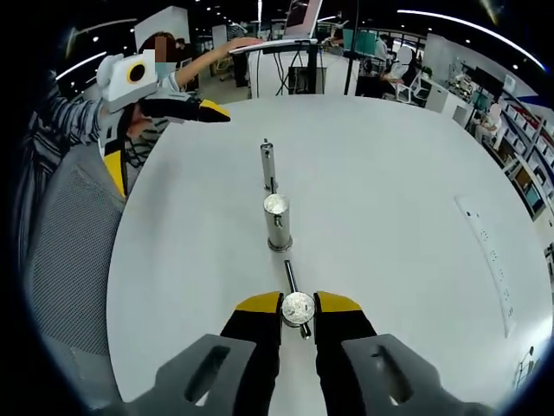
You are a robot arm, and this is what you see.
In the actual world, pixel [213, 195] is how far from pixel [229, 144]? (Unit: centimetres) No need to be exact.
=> Straight line: 12 centimetres.
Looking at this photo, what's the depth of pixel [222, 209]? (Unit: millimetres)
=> Estimated at 219 millimetres.
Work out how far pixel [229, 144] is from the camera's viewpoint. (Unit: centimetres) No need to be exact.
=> The depth is 30 centimetres.
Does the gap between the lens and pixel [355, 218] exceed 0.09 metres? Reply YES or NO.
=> YES
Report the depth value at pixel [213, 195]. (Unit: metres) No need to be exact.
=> Estimated at 0.23 metres.
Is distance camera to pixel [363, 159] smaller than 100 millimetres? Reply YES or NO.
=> NO
